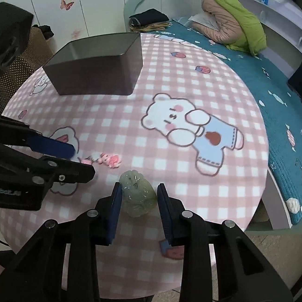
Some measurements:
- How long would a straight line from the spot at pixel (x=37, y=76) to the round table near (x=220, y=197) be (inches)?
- Around 18.1 inches.
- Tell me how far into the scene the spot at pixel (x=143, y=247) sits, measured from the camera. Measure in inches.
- It's roughly 4.5 inches from the lens.
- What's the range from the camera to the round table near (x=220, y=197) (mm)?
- It's roughly 135 millimeters from the lens.
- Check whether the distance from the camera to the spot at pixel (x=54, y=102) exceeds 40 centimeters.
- nope
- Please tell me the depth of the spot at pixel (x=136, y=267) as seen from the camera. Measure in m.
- Close to 0.106 meters.
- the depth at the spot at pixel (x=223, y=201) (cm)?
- 13.3 centimeters from the camera.
